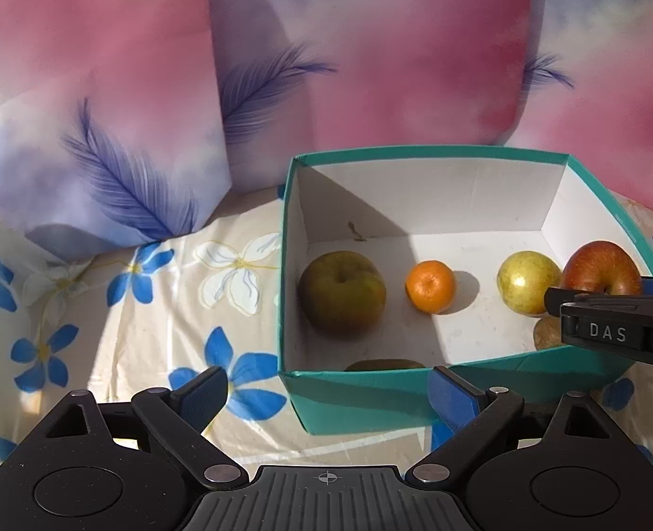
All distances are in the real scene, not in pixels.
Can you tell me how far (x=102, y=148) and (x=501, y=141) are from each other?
534 mm

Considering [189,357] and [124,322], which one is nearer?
[189,357]

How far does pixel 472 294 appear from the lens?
0.31 m

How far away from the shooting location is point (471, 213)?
0.35m

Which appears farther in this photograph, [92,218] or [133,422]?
[92,218]

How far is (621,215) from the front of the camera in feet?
0.75

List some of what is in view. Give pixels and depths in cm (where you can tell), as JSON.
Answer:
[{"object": "dull green apple", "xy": [341, 294], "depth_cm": 25.7}, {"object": "yellow-green fruit", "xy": [528, 282], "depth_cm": 26.0}, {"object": "teal box", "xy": [362, 398], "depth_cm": 17.9}, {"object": "kiwi", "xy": [384, 364]}, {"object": "brown fruit", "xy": [546, 335], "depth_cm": 25.0}]

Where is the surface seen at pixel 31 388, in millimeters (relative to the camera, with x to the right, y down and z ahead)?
(-314, 125, 261)

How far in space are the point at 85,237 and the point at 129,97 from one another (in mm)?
179

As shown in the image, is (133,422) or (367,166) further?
(367,166)

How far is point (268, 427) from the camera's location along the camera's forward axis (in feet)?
0.81

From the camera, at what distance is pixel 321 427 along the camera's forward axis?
221mm

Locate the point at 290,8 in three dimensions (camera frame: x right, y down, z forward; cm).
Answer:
(-3.7, -27.2, 30.1)

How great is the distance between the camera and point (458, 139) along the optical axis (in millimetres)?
455

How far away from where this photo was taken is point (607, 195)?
0.799ft

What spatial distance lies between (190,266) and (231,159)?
0.456 feet

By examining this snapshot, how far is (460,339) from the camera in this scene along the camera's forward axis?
28.0cm

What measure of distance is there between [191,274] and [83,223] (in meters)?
0.16
